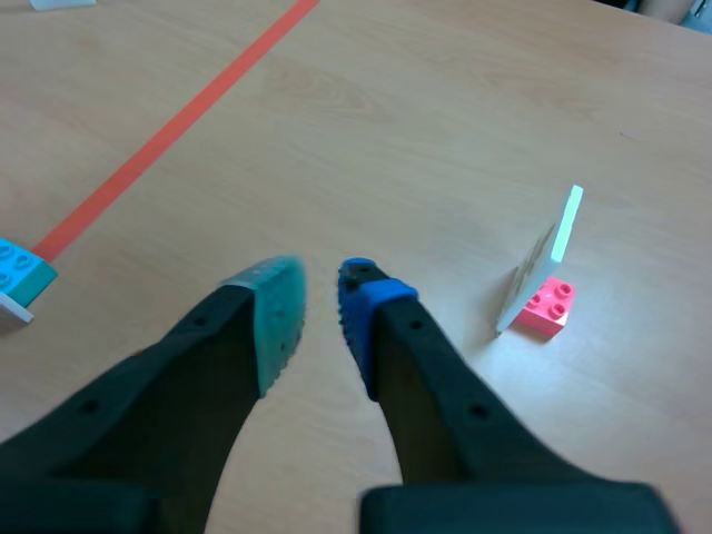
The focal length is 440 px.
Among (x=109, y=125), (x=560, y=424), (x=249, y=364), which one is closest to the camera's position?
(x=249, y=364)

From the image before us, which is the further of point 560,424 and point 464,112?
point 464,112

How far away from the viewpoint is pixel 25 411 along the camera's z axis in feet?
0.861

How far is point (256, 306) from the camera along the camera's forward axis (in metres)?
0.099

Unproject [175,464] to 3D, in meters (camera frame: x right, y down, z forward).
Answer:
(-0.032, 0.034, 0.073)

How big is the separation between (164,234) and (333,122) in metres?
0.176

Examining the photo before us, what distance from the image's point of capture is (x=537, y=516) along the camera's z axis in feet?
0.144

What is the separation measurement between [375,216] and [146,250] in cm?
17.5

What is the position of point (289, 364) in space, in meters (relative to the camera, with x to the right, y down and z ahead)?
(-0.048, 0.065, 0.286)

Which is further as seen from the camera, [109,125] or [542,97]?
[542,97]

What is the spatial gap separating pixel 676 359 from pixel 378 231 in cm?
22.9

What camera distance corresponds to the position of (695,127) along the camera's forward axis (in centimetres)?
41.9

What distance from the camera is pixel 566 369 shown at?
11.50 inches

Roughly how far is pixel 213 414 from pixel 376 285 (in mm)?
44

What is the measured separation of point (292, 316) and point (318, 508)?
0.587ft

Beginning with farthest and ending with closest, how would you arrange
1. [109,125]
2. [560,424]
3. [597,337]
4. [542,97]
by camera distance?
[542,97] → [109,125] → [597,337] → [560,424]

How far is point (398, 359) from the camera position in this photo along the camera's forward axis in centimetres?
8.4

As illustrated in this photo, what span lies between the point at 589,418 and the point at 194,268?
287 millimetres

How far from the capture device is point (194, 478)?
0.078 metres

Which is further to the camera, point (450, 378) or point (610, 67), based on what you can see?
point (610, 67)

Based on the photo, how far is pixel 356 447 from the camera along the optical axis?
0.263m

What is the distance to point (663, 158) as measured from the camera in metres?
0.395

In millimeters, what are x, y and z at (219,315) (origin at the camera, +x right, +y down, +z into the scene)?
(-29, 10, 89)
